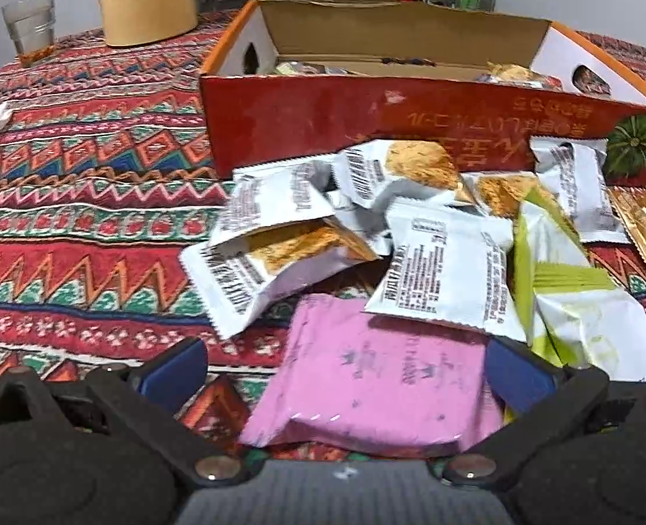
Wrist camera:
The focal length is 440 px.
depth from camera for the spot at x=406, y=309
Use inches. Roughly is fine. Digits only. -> 6
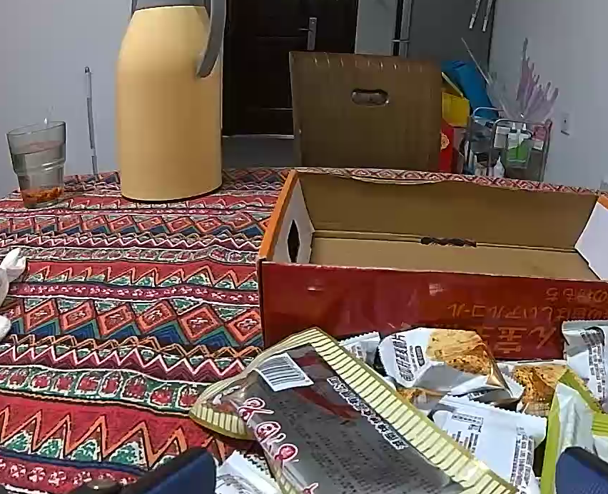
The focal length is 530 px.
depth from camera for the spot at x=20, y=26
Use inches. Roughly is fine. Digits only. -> 100
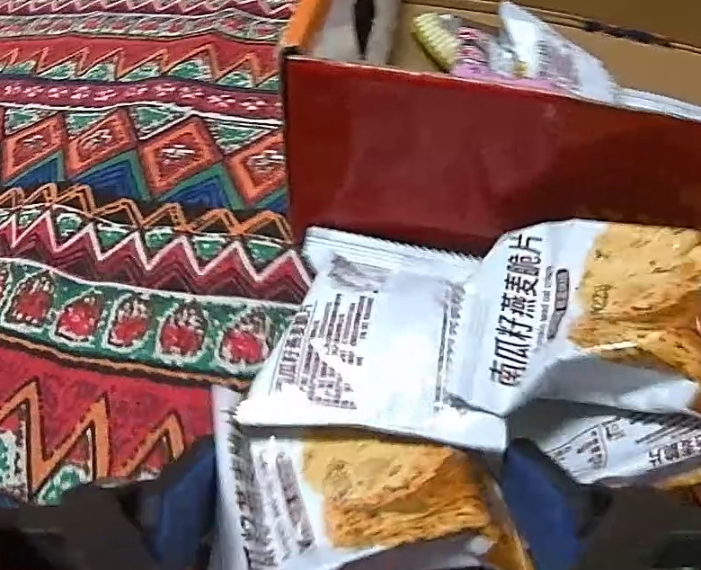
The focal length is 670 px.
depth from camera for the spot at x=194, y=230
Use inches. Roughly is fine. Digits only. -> 9
